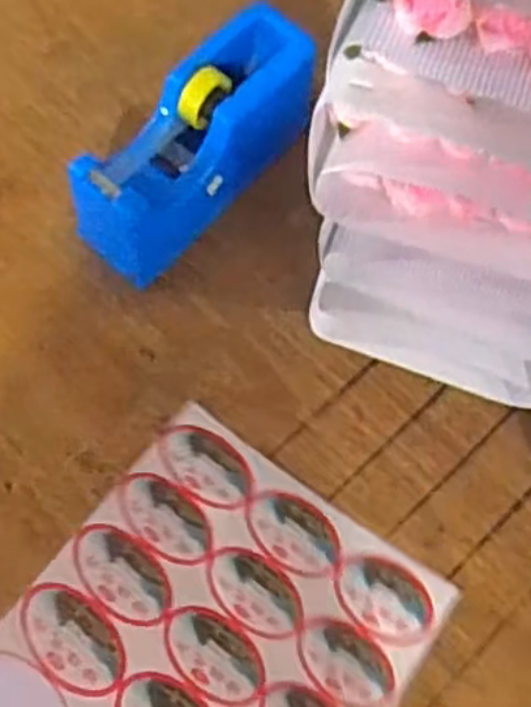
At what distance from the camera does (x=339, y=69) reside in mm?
497

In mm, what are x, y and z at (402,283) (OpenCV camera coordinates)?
(88, -44, 609)

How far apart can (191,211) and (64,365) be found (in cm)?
14.2

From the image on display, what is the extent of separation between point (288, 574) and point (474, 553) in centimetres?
13.2

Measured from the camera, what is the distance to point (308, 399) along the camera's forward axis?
2.200 feet

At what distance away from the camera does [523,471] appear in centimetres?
65.7

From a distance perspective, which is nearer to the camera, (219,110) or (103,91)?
(219,110)

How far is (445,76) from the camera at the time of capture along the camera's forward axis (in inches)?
19.39

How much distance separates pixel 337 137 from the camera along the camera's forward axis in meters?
0.548

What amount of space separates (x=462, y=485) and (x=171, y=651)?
0.241 metres

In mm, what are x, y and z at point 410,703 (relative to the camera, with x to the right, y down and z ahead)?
(94, 226, 589)

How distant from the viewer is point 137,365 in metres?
0.672

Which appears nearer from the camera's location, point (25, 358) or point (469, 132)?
point (469, 132)

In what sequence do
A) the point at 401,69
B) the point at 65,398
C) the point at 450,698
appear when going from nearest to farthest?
the point at 401,69 → the point at 450,698 → the point at 65,398

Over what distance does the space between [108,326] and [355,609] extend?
267mm

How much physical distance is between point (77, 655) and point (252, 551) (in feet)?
0.475

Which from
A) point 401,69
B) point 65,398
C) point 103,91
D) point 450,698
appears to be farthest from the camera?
point 103,91

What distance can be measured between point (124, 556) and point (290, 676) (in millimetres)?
127

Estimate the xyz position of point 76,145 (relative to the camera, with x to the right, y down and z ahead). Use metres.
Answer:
(-0.146, -0.160, 0.732)

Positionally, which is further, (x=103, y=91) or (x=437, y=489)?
(x=103, y=91)

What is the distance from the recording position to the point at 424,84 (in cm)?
50.2

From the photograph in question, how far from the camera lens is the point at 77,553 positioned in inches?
20.94

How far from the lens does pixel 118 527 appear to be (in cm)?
56.1
